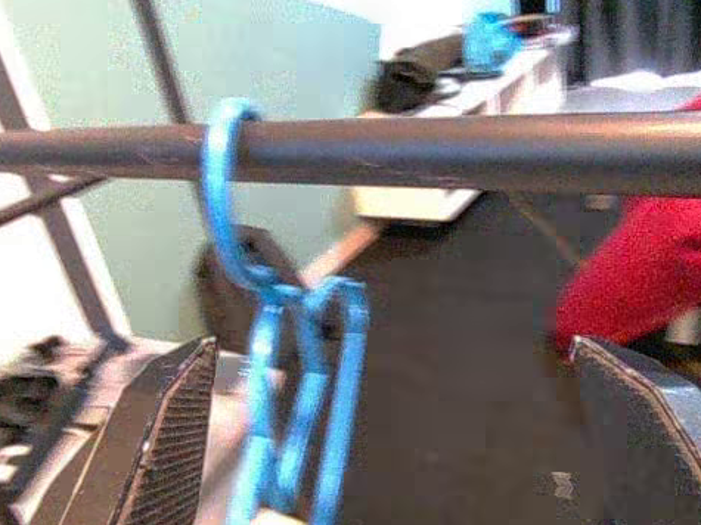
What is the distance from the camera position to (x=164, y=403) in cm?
8.5

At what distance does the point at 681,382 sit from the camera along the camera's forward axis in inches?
3.47

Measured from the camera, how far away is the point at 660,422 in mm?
82

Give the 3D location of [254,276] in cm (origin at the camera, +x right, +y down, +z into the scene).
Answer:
(-2.8, 0.4, 17.0)

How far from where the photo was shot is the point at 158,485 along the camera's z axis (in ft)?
0.255

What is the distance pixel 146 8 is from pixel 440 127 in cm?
50.7

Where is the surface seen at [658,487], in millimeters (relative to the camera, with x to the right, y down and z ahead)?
(42, 31, 81)

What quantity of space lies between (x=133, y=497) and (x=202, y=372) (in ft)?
0.102

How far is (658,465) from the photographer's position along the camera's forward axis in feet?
0.264

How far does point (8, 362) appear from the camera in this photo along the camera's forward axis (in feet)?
3.033

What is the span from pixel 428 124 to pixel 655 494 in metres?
0.117

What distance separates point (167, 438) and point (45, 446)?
97.0 cm

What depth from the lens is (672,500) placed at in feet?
0.254

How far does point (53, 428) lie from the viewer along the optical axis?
0.929m

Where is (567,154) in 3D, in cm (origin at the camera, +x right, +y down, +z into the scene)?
(5.6, -2.8, 15.4)

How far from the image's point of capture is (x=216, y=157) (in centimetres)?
17.1
